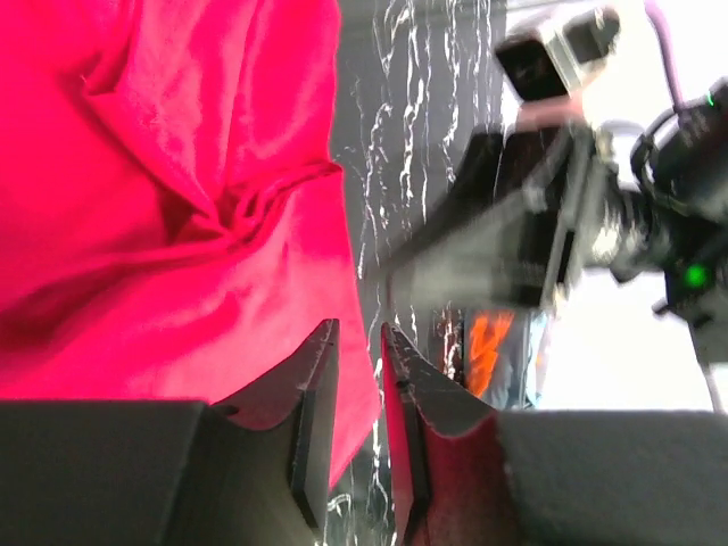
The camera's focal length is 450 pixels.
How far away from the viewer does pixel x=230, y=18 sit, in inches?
7.5 in
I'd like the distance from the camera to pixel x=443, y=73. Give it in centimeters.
45.0 cm
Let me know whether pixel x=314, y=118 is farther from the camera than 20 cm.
yes
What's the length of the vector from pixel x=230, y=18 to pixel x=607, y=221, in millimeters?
214 mm
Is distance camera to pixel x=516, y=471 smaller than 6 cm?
yes
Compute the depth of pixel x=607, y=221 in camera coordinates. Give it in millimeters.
241 mm
